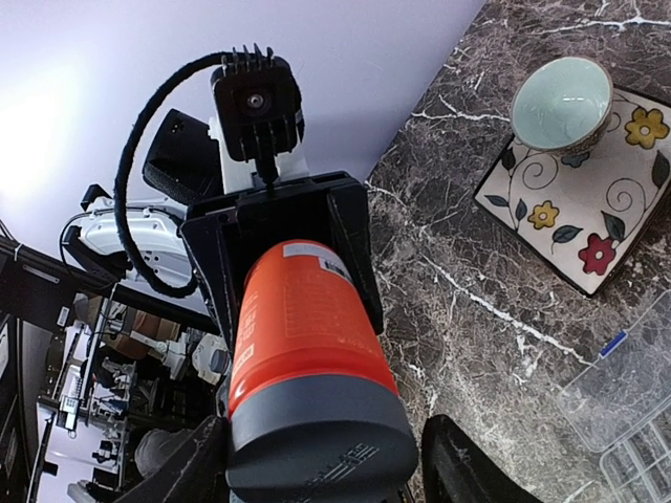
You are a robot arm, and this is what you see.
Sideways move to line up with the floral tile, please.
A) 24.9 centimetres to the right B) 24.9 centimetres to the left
A) 24.9 centimetres to the right
